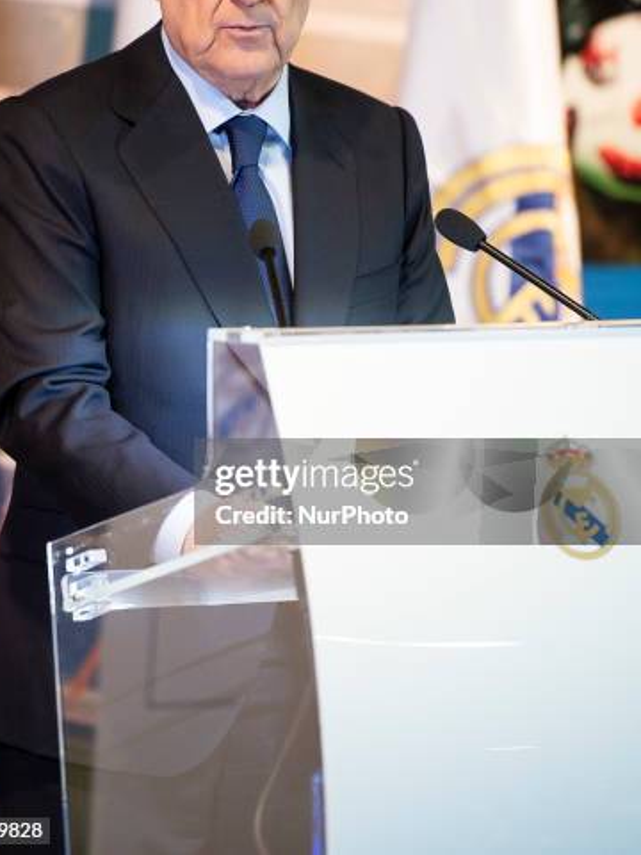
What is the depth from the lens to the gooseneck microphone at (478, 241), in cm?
347.2
